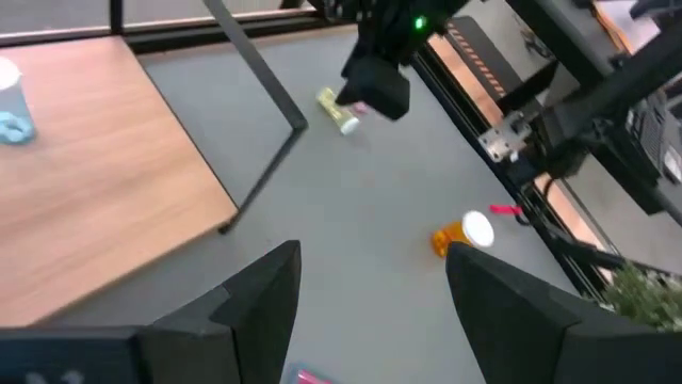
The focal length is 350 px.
<question>Viewed from the camera, which direction does the white cap at (476, 227) move if it trades places with the yellow-green bottle at (344, 117): right or left?</question>
<answer>Left</answer>
<question>To push the white cap at (476, 227) aside, should the gripper travel along the right or left part of the frame?</question>
<answer>Right</answer>
